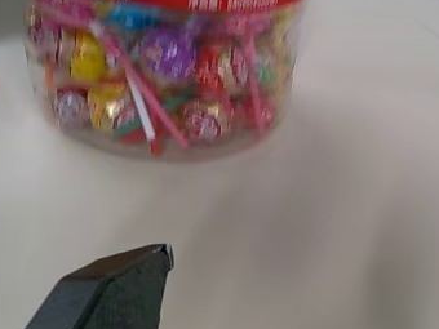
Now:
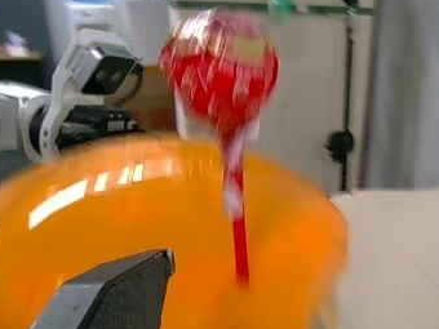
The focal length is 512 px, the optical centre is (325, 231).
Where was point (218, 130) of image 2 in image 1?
moved
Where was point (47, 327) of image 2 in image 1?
on the gripper
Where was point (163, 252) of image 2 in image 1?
on the gripper
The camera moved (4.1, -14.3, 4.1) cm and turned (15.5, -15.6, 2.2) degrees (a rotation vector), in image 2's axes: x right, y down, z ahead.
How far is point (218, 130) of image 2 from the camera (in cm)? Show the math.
In image 1: it moved, so can't triangulate
Estimated depth ≈ 13.2 cm
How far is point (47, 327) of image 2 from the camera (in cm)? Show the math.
In image 1: it moves with the camera, so can't triangulate
Estimated depth ≈ 6.7 cm
